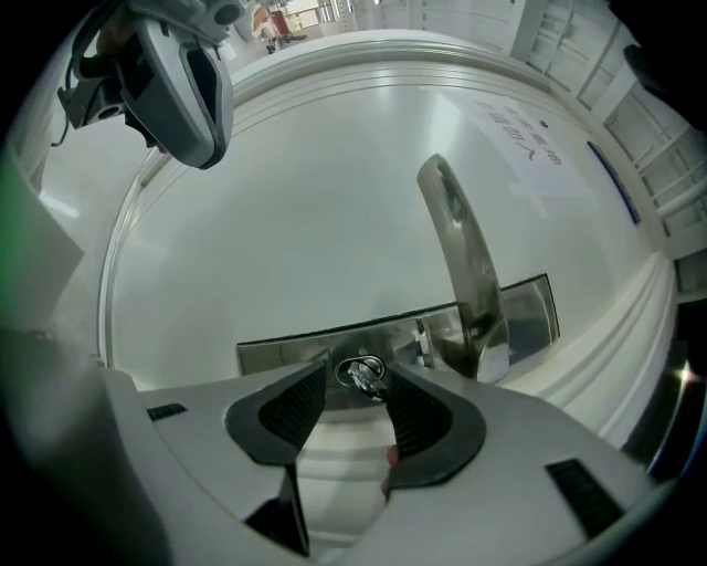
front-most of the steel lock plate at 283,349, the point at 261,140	steel lock plate at 283,349
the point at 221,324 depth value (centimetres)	16.4
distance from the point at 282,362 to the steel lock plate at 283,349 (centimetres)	1.2
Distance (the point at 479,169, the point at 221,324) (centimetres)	37.1
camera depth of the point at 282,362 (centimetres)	14.2
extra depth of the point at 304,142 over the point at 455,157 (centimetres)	3.7
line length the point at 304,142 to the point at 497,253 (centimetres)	29.3
